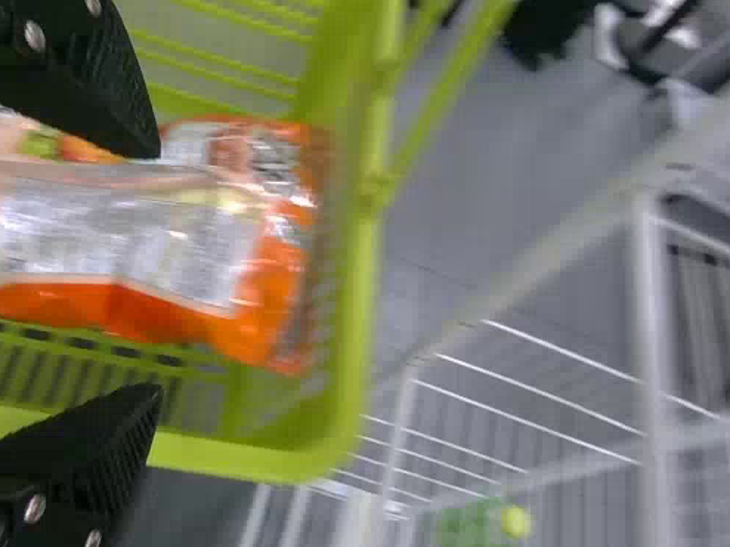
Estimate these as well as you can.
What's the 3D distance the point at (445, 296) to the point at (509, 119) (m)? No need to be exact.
My estimate is 0.7 meters.
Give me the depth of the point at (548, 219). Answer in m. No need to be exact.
Close to 1.6 meters.
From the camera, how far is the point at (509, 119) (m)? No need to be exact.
That's 1.8 meters.
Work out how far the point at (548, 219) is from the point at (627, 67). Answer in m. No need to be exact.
About 0.9 meters.
